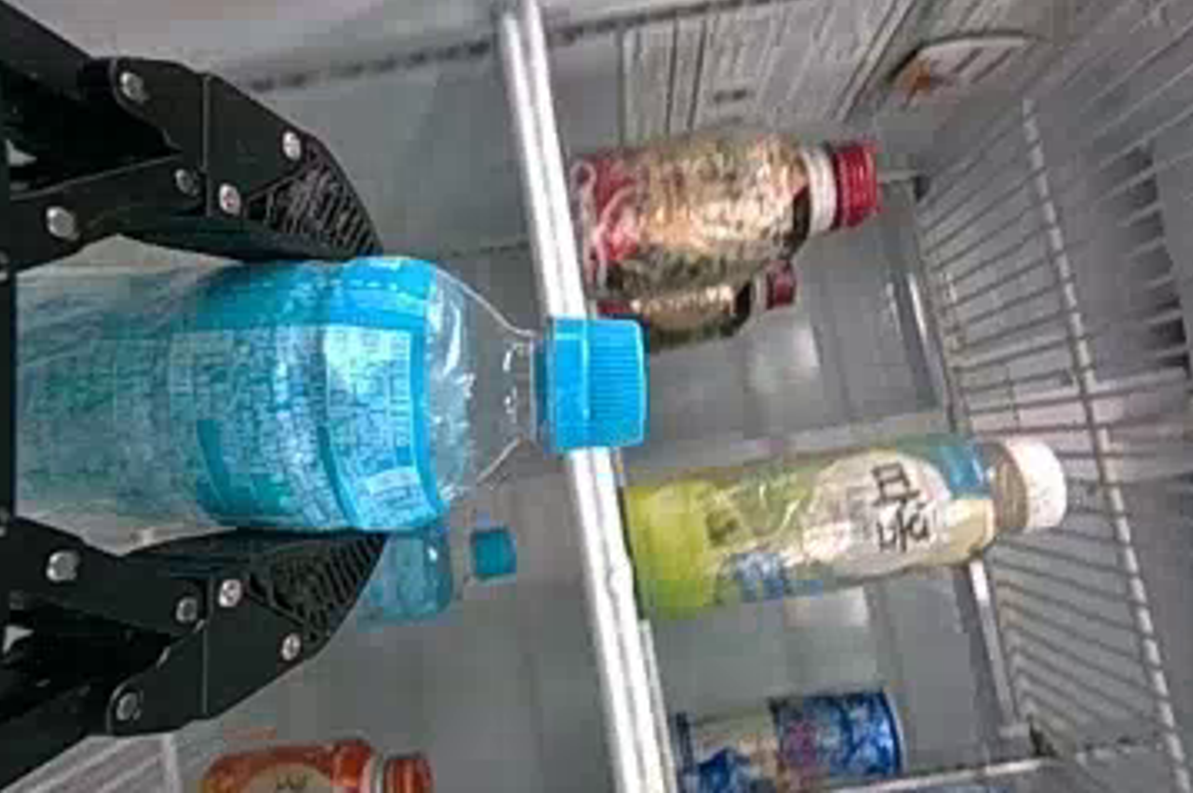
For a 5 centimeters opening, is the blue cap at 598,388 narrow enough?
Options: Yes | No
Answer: Yes
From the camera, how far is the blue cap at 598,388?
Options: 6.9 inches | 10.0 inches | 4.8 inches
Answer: 6.9 inches
